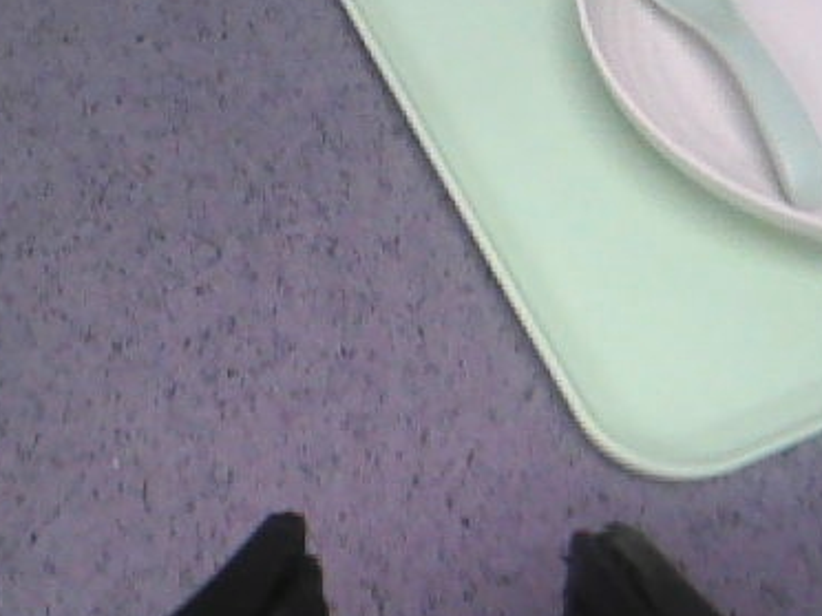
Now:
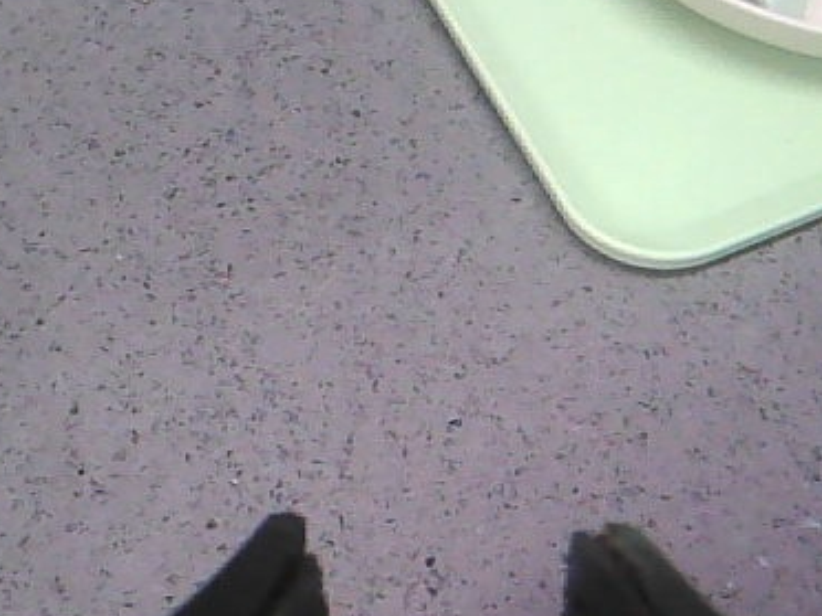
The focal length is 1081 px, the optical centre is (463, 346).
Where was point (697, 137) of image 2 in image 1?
[716, 325]
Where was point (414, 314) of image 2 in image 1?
[425, 528]
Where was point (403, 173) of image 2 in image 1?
[413, 366]
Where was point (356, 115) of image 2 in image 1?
[365, 301]
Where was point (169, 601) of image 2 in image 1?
out of view
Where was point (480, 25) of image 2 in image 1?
[491, 198]
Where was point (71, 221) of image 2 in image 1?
[74, 425]
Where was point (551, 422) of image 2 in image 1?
out of view
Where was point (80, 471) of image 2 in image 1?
out of view
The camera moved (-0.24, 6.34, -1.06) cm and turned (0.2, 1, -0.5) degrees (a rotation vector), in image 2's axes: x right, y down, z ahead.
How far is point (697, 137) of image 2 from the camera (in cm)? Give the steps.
Same point in image 1: (716, 325)
Lens distortion: small
With the camera's turn undone = (716, 325) rotated by (-0.2, -1, 0.5) degrees = (696, 331)
Disparity in y = 331 - 137 = 194 px
Pixels from centre = 331 - 346 = -15 px
Depth = (focal length × move down - pixels from centre × move ahead) / disparity = (1081 × 6.34 - (-15) × (-1.06)) / 194 = (6853.54 - 15.9) / 194 = 6837.64 / 194 = 35.2 cm
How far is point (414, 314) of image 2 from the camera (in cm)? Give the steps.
Same point in image 1: (425, 528)
Lens distortion: small
With the camera's turn undone = (425, 528) rotated by (-0.2, -1, 0.5) degrees = (404, 532)
Disparity in y = 532 - 314 = 218 px
Pixels from centre = 532 - 346 = 186 px
Depth = (focal length × move down - pixels from centre × move ahead) / disparity = (1081 × 6.34 - 186 × (-1.06)) / 218 = (6853.54 - (-197.16)) / 218 = 7050.7 / 218 = 32.3 cm
